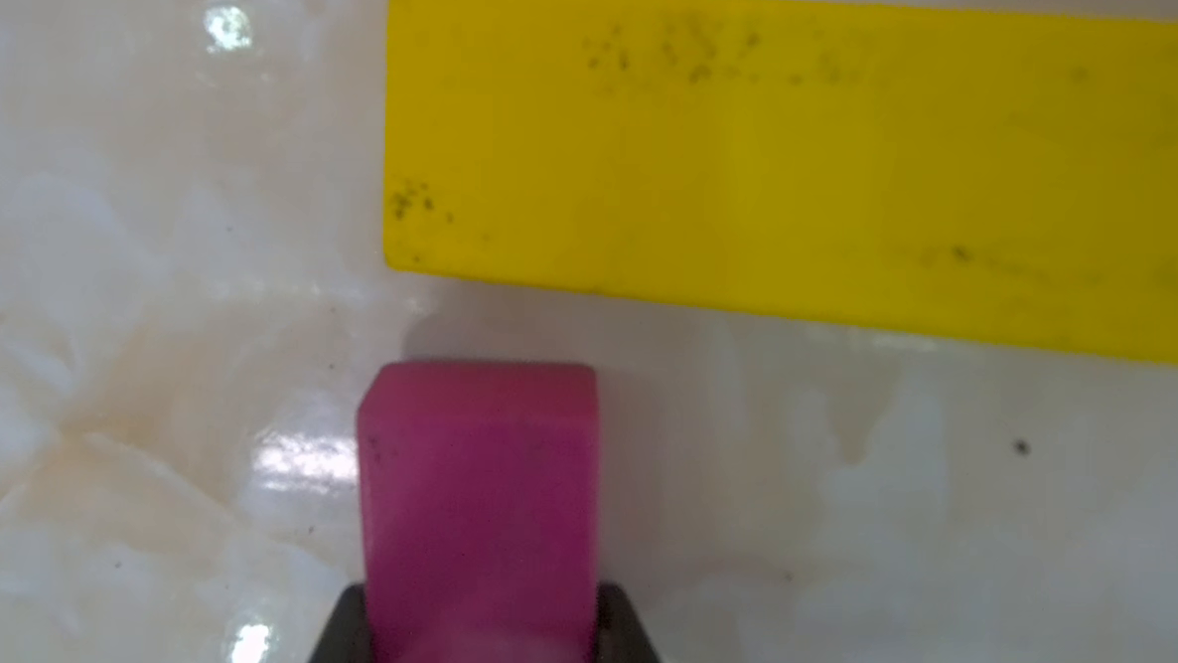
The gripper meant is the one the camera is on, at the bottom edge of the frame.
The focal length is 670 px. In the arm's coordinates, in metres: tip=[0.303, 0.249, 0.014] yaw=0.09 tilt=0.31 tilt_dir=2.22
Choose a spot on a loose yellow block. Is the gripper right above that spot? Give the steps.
Loose yellow block: pixel (893, 176)
Where the gripper would land: (510, 638)
Error right in the image ≈ 0.041 m
Error up in the image ≈ 0.063 m
Image right, in the arm's axes = (cos(yaw), sin(yaw)) = (cos(0.09), sin(0.09)) = (0.996, 0.090)
Image up, in the arm's axes = (-sin(yaw), cos(yaw)) = (-0.090, 0.996)
Move = error right · image right + error up · image up = 0.041 · (0.996, 0.090) + 0.063 · (-0.090, 0.996) = (0.035, 0.066) m
New position = tip + move = (0.303, 0.249) + (0.035, 0.066) = (0.338, 0.315) m
Distance to move = √(0.035² + 0.066²) = 0.075 m
Lined up (within 0.02 m)? 0.075 ≥ 0.02, so no
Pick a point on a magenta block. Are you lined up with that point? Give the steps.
Magenta block: pixel (478, 497)
Where the gripper would land: (510, 638)
Error right in the image ≈ -0.002 m
Error up in the image ≈ 0.027 m
Image right, in the arm's axes = (cos(yaw), sin(yaw)) = (cos(0.09), sin(0.09)) = (0.996, 0.090)
Image up, in the arm's axes = (-sin(yaw), cos(yaw)) = (-0.090, 0.996)
Move = error right · image right + error up · image up = -0.002 · (0.996, 0.090) + 0.027 · (-0.090, 0.996) = (-0.004, 0.027) m
New position = tip + move = (0.303, 0.249) + (-0.004, 0.027) = (0.299, 0.276) m
Distance to move = √((-0.004)² + 0.027²) = 0.027 m
Lined up (within 0.02 m)? 0.027 ≥ 0.02, so no
